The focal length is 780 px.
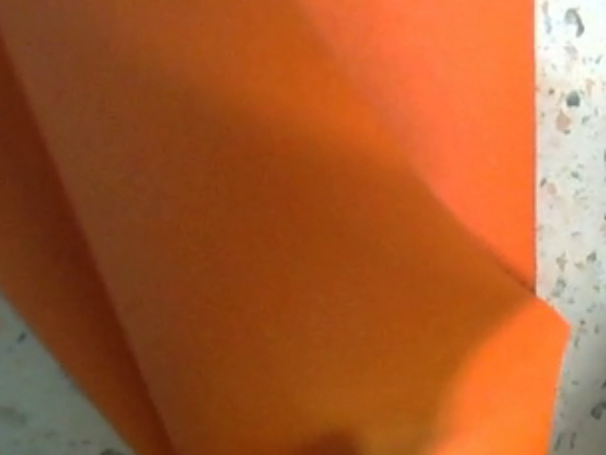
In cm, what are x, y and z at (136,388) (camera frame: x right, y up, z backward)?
(-1.5, -1.5, -7.7)

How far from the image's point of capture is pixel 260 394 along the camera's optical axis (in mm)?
81

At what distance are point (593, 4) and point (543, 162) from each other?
2.3 cm

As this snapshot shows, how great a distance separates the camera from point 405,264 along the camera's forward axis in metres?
0.086

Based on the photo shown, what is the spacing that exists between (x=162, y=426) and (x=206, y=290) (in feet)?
0.050

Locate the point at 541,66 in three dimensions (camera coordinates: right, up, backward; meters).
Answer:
(0.031, 0.021, -0.099)

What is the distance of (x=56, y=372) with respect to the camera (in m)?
0.073

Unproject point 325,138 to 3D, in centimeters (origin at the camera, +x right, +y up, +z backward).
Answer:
(0.2, 0.9, -7.6)

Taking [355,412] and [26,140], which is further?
[355,412]

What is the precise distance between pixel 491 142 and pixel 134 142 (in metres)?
0.043

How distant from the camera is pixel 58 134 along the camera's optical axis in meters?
0.067

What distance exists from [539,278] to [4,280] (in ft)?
0.231

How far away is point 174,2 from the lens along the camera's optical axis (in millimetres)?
67

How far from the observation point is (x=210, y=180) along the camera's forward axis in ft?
0.237

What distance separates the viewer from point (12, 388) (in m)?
0.071

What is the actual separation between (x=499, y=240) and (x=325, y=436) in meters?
0.032

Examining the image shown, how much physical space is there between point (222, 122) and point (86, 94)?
11 millimetres

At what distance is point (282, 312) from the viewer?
0.261ft

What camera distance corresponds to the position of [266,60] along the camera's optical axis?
0.235 feet
